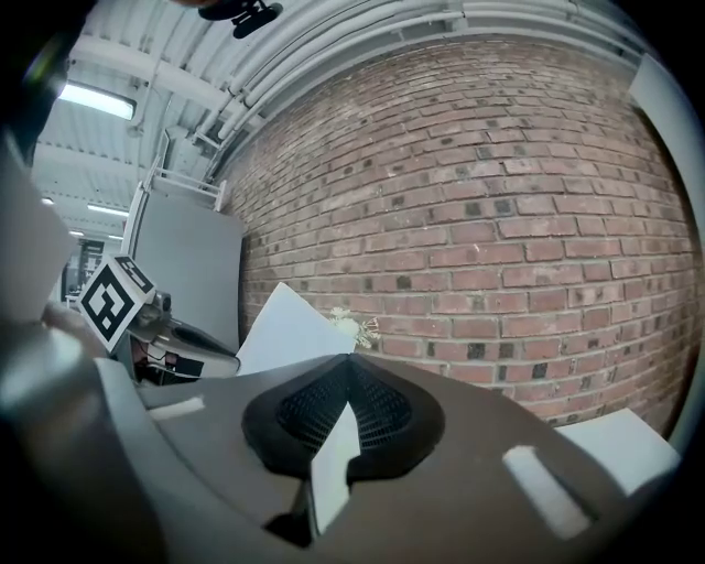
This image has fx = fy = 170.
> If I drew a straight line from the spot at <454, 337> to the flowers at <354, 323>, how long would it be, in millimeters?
256mm
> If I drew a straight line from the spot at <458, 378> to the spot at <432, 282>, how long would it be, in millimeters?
257mm
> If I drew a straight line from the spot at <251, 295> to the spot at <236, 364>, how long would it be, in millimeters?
744mm
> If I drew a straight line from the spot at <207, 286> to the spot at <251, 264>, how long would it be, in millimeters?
257mm
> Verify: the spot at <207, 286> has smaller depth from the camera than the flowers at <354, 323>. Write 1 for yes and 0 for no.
0
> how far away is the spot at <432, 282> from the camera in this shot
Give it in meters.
0.397m
